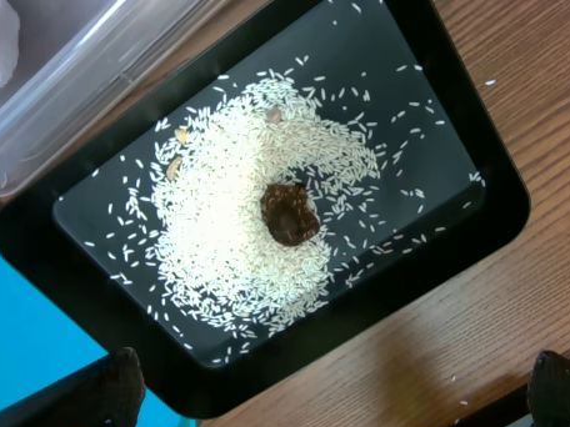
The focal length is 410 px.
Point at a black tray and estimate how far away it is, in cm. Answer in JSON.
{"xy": [203, 387], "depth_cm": 30.0}
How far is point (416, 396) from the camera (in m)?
0.344
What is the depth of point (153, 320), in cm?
29.4
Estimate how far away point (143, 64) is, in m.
0.232
